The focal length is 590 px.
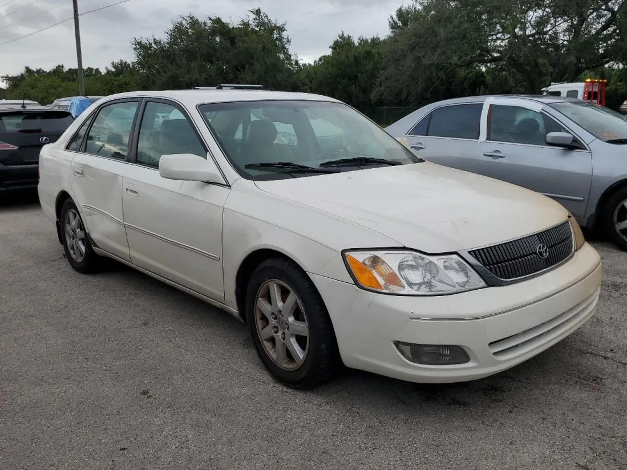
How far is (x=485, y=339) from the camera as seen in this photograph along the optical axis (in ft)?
8.81

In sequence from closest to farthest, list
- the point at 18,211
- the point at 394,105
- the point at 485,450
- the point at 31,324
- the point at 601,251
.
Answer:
1. the point at 485,450
2. the point at 31,324
3. the point at 601,251
4. the point at 18,211
5. the point at 394,105

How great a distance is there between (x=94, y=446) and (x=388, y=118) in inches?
1071

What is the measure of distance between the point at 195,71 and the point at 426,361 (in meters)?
38.2

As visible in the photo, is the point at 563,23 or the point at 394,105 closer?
the point at 563,23

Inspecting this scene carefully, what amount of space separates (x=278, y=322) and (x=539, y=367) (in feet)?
4.96

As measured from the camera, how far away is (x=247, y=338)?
3.98 metres

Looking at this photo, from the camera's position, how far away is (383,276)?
2.73 meters

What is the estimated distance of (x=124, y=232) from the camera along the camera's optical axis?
451 cm

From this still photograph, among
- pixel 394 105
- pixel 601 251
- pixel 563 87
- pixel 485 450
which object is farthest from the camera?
pixel 394 105

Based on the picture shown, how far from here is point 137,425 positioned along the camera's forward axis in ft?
9.66

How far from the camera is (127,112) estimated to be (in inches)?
187

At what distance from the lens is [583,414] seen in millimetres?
2882

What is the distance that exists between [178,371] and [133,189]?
1481 millimetres

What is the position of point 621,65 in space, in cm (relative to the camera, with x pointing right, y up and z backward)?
(1214, 670, -2317)

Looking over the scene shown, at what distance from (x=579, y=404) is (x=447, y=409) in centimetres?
67

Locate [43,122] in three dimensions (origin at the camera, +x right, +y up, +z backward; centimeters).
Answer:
(-429, 179, -949)

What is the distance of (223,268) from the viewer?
3.52m

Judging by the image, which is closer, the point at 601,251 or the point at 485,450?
the point at 485,450

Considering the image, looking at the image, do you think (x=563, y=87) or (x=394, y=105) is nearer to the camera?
(x=563, y=87)

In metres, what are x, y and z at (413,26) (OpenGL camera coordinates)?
(4.32, 9.01, -25.51)

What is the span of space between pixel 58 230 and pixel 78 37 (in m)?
27.3

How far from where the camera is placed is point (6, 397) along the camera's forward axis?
3295 millimetres
